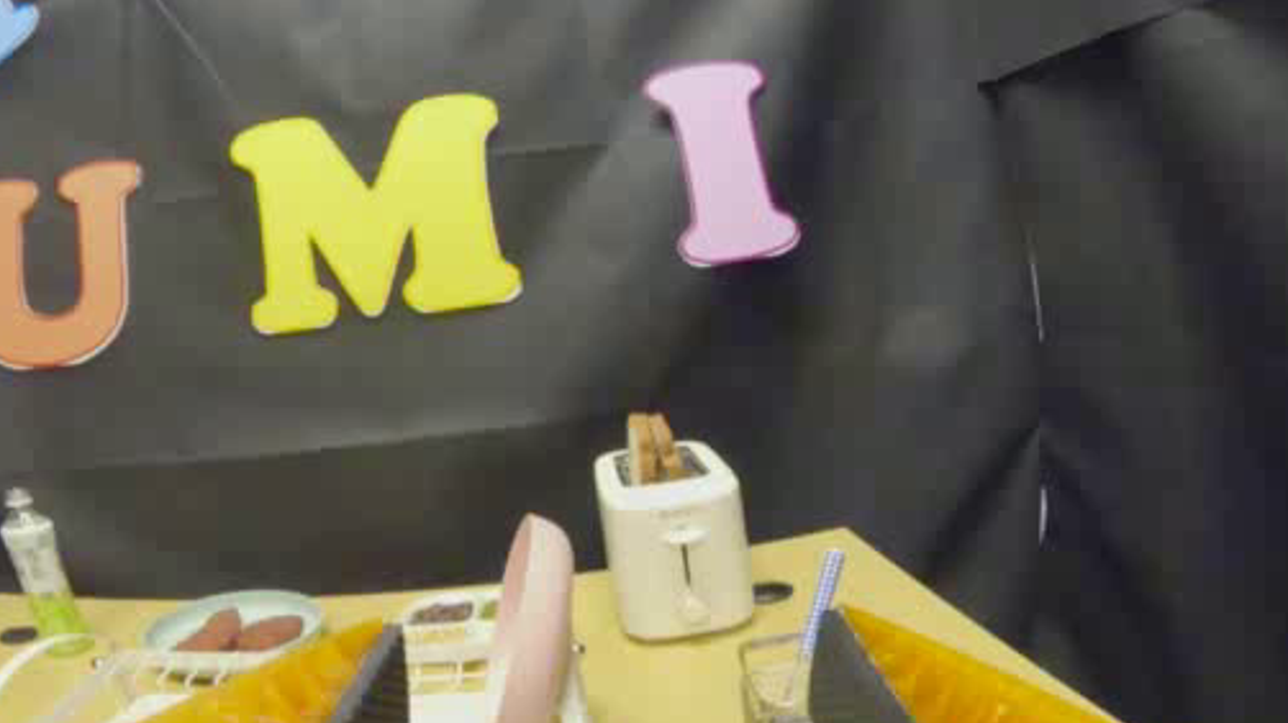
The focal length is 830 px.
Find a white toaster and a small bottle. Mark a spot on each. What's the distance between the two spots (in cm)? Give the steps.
White toaster: pixel (673, 524), depth ~ 70.5 cm
Small bottle: pixel (24, 531), depth ~ 64.9 cm
Gap across the image ~ 65.0 cm
Depth gap = 70.5 - 64.9 = 5.6 cm
Straight-line distance = sqrt(gap across the image**2 + depth gap**2) = sqrt(65.0**2 + 5.6**2) = 65.2 cm
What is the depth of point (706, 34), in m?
1.119
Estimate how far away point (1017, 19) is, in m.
1.013
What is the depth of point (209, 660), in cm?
59.5
